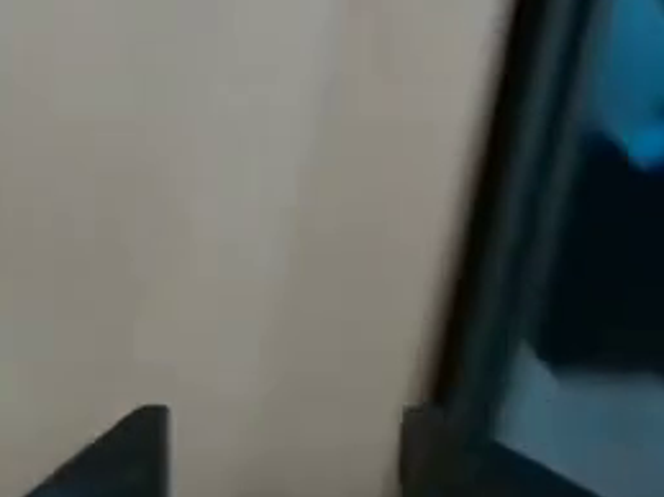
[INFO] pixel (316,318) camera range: 20.8cm
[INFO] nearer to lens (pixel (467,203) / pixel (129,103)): pixel (129,103)
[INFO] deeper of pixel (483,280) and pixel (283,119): pixel (483,280)
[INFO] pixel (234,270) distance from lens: 19.5cm
